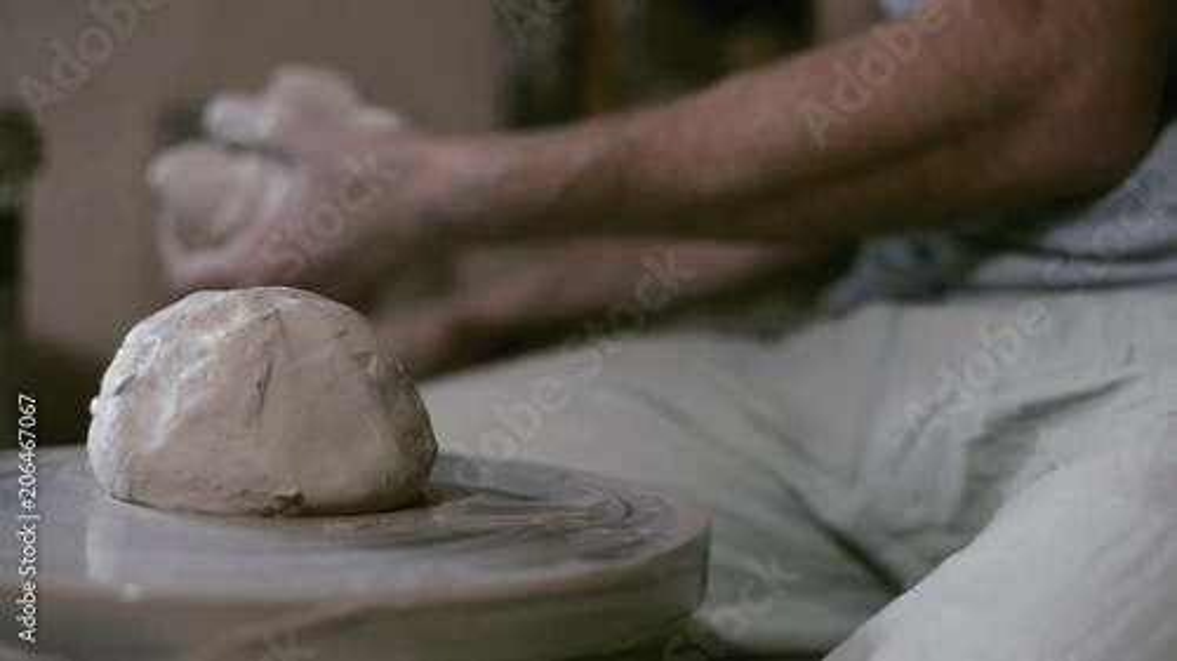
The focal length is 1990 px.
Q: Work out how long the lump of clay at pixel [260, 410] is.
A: 5.3 inches
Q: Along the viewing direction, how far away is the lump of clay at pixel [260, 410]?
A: 31.5 inches
